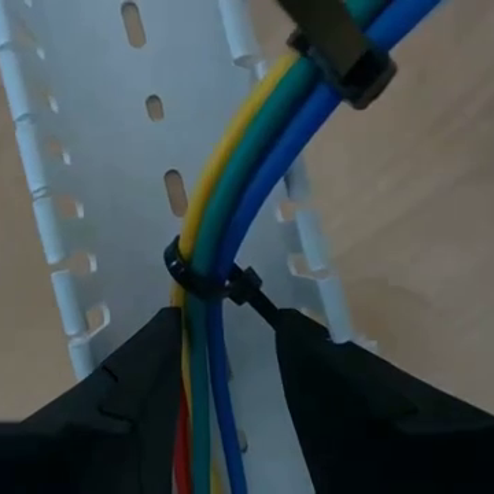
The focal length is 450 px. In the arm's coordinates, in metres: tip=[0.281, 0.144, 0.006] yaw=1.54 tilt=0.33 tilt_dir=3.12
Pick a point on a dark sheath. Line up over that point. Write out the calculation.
Dark sheath: pixel (342, 55)
Where the gripper would land: (232, 323)
Error right in the image ≈ 0.012 m
Error up in the image ≈ 0.045 m
Image right, in the arm's axes = (cos(yaw), sin(yaw)) = (cos(1.54), sin(1.54)) = (0.031, 1.000)
Image up, in the arm's axes = (-sin(yaw), cos(yaw)) = (-1.000, 0.031)
Move = error right × image right + error up × image up = 0.012 × (0.031, 1.000) + 0.045 × (-1.000, 0.031) = (-0.045, 0.013) m
New position = tip + move = (0.281, 0.144) + (-0.045, 0.013) = (0.236, 0.157) m
Distance to move = √((-0.045)² + 0.013²) = 0.047 m
Lined up already (within 0.02 m)? 0.047 ≥ 0.02, so no
